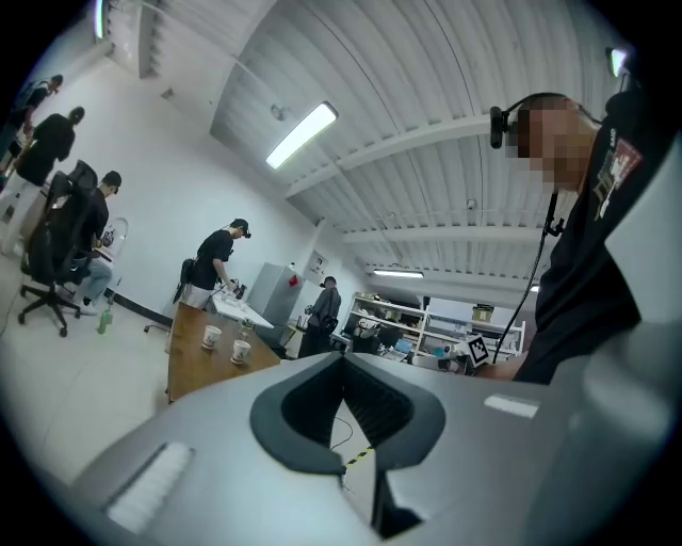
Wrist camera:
Query: Depth of the spot at [453, 213] from the viewer?
a: 7.33 m
b: 3.76 m
c: 1.93 m
Result: c
Query: Range to the spot at [420, 269]?
a: 14.12 m
b: 3.75 m
c: 7.27 m
d: 1.93 m
Result: b
Query: I want to know how far the spot at [472, 291] is from the camera.
a: 15.91 m
b: 5.39 m
c: 9.26 m
d: 3.13 m
Result: d
